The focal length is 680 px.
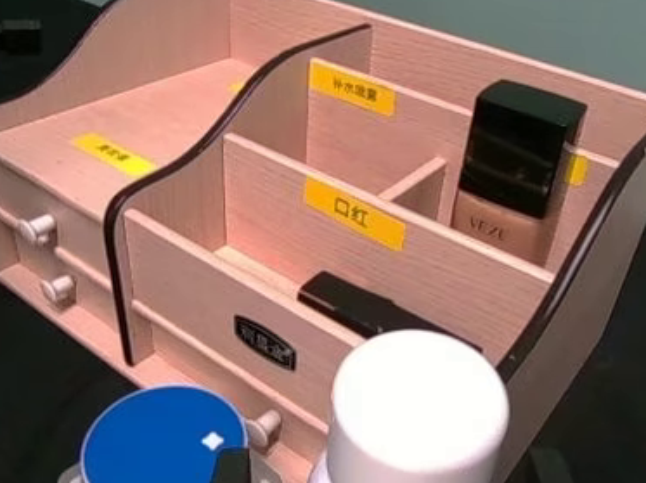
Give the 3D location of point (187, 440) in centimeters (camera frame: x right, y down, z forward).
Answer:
(-4.4, 6.6, 22.7)

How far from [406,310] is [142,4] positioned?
229 mm

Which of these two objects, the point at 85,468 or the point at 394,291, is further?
the point at 394,291

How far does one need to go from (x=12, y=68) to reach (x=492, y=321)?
1.744 feet

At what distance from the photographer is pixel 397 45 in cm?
35.9

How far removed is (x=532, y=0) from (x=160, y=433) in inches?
15.24

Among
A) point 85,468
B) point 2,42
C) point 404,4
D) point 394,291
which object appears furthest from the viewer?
point 404,4

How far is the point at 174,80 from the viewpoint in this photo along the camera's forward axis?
407mm

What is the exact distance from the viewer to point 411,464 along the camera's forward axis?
0.390ft

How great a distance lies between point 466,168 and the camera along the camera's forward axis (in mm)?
265

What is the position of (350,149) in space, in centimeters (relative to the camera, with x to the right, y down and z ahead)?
(1.4, -4.6, 34.0)

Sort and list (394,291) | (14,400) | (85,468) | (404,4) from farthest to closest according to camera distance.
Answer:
1. (404,4)
2. (14,400)
3. (394,291)
4. (85,468)

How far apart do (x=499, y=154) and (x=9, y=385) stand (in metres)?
0.238

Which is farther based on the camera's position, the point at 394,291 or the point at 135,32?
the point at 135,32

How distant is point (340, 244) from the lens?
28.4 centimetres

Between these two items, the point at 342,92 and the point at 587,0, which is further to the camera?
the point at 587,0

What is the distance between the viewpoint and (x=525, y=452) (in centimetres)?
29.5

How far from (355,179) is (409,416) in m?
0.229

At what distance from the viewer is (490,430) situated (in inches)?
4.92

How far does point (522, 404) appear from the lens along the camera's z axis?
0.238 metres

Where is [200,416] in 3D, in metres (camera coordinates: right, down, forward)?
(-0.042, 0.060, 0.235)

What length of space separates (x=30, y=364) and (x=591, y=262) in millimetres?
254

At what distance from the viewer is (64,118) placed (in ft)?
1.169
